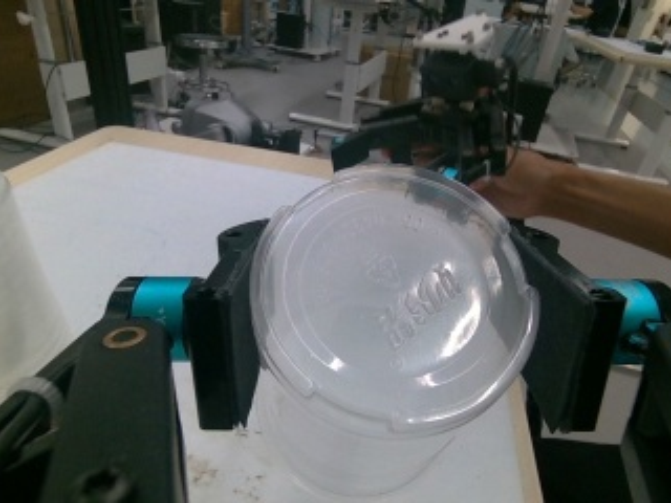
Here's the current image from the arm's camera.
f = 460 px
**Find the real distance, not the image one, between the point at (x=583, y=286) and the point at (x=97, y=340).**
About 8.1 centimeters apart.

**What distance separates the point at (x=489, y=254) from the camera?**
Looks like 9.7 centimeters.

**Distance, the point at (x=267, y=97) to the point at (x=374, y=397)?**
I'd say 325.7 centimeters.

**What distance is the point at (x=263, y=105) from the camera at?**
Maybe 293.8 centimeters.

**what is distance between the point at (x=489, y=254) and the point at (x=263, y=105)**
It comes to 303.4 centimeters.

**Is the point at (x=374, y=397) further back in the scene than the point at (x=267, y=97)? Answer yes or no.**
no

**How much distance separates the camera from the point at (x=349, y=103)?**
265.0 centimeters, roughly.

